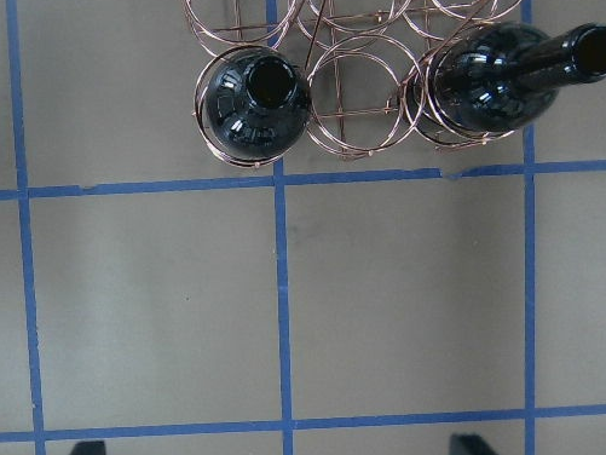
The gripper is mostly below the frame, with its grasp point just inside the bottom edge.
Q: Is it an upward or downward move in the gripper's image to point at the bottle at pixel [258, 94]? Answer in a sentence.
A: Move up in the image.
Q: After going 9.3 in forward, am I still short of the bottle at pixel [258, 94]?
A: nope
